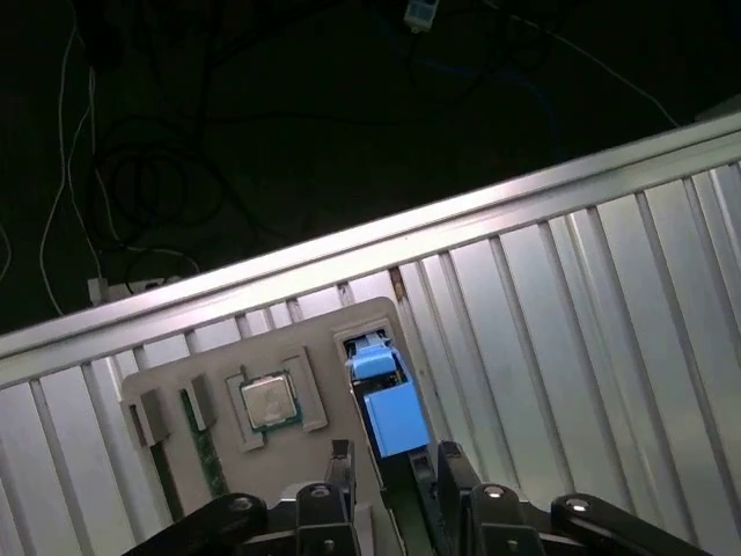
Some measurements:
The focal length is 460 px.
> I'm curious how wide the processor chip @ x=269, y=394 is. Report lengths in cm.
Approx. 3.3 cm.
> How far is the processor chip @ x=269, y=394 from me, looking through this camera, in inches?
Approx. 12.5 in.
